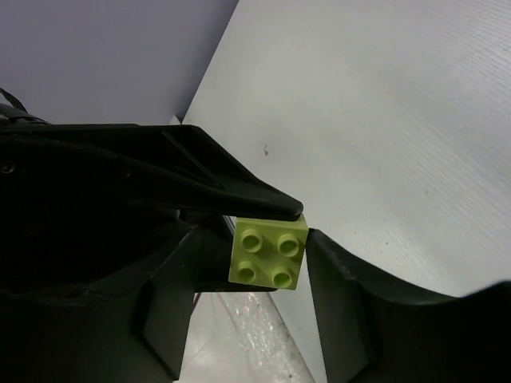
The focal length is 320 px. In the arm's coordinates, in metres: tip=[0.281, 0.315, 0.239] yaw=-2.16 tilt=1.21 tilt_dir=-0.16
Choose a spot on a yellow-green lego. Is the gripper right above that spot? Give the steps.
Yellow-green lego: at (268, 252)
Going straight down, the gripper lands at: (252, 234)
Gap right in the image ≈ 0.012 m
Gap up in the image ≈ -0.009 m
Image right, in the arm's axes = (cos(yaw), sin(yaw)) = (cos(-2.16), sin(-2.16)) = (-0.556, -0.831)
Image up, in the arm's axes = (-sin(yaw), cos(yaw)) = (0.831, -0.556)
Move = gap right × image right + gap up × image up = 0.012 × (-0.556, -0.831) + (-0.009) × (0.831, -0.556) = (-0.014, -0.005) m
Target = tip + move = (0.281, 0.315) + (-0.014, -0.005) = (0.267, 0.310) m
Length of the move = √((-0.014)² + (-0.005)²) = 0.015 m
Lined up (within 0.02 m)? 0.015 < 0.02, so yes
